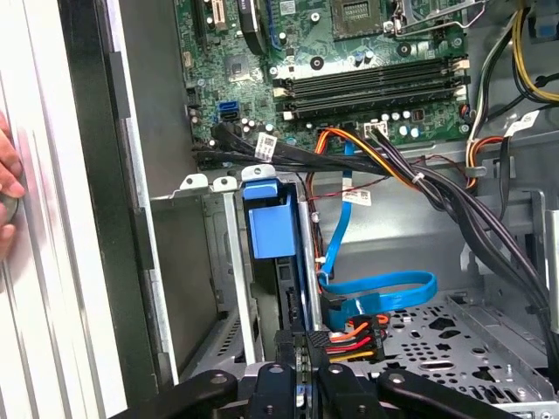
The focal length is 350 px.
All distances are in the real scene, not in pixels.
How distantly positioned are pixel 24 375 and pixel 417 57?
0.520 metres

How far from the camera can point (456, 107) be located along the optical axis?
0.297 m

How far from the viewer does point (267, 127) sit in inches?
12.03

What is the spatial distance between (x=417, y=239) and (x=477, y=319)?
83 mm

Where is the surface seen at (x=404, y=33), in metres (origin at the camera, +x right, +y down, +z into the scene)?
(0.109, -0.154, 0.294)

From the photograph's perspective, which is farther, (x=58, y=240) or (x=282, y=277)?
(x=58, y=240)

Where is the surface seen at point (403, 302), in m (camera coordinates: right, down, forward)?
(0.070, 0.050, 0.192)

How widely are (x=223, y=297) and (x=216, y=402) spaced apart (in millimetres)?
248

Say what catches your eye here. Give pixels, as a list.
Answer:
- blue data cable (383,293)

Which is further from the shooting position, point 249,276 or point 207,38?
point 207,38

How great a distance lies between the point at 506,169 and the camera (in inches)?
9.24

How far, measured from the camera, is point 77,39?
16.2 centimetres

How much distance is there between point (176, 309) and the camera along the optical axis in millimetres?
231

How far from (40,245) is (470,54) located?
462 mm

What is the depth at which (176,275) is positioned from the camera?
0.797 feet

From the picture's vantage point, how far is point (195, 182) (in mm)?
180

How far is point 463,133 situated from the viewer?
29.7 cm

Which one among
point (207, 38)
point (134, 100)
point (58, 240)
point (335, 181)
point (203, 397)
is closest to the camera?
point (203, 397)
